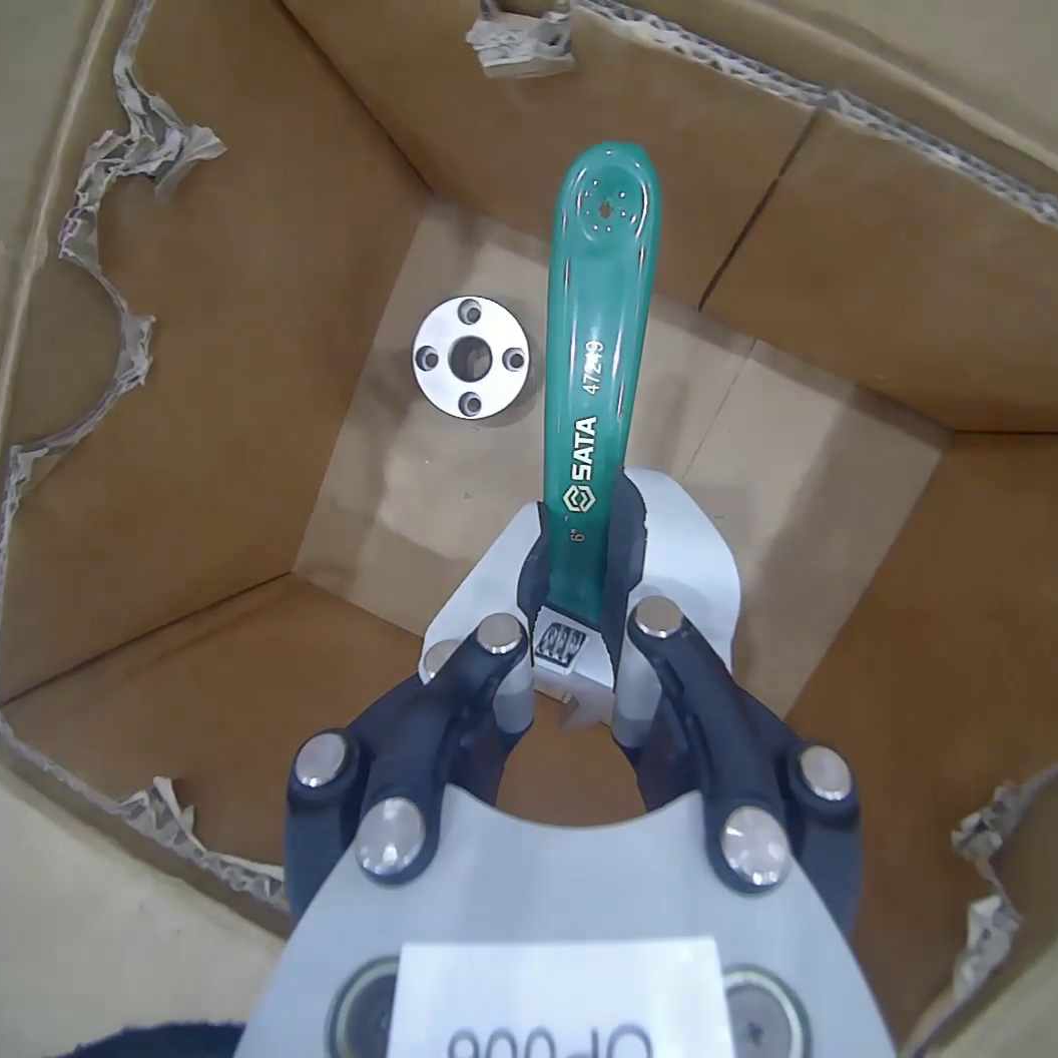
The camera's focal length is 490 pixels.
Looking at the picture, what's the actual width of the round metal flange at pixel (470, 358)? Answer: 56 millimeters.
